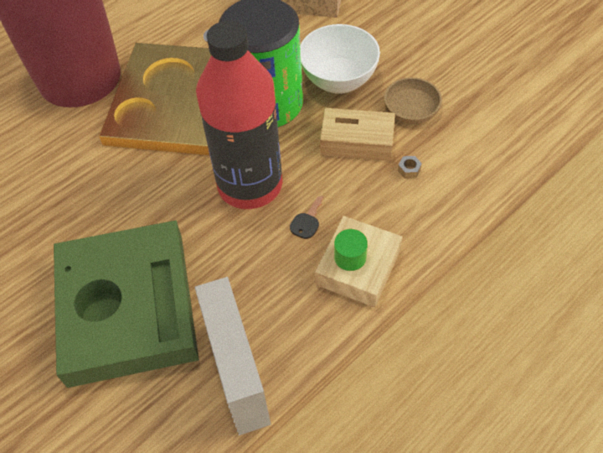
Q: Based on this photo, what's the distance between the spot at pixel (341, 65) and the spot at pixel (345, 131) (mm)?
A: 107
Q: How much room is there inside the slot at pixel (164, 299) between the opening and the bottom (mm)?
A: 8
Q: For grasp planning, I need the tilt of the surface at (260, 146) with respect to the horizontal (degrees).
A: 90
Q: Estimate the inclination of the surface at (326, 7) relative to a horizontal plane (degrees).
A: 90
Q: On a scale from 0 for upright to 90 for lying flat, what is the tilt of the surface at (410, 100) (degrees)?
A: 90
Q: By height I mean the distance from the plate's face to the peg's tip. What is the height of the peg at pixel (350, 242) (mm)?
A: 23
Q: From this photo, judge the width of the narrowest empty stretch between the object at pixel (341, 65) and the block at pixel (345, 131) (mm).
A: 24
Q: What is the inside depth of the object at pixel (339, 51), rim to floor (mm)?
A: 32
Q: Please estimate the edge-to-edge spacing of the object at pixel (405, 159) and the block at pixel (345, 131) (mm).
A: 11
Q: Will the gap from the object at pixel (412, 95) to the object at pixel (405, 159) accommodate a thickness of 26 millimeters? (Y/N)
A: Y
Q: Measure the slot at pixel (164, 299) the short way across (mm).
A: 16
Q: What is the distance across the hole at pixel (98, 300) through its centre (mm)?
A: 39
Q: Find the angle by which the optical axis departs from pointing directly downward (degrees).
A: 33
